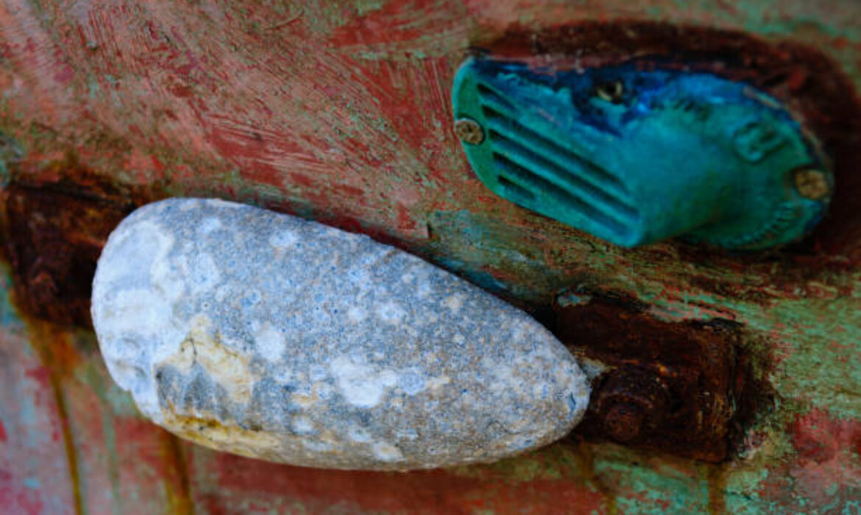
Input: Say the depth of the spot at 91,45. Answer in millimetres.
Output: Approx. 486 mm.
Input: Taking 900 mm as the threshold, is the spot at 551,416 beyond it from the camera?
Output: No.
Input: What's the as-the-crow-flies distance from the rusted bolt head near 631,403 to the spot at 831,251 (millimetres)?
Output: Approx. 96 mm.
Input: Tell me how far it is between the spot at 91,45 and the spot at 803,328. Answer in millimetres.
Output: Approx. 310 mm.
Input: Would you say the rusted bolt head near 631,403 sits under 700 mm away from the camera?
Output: Yes.
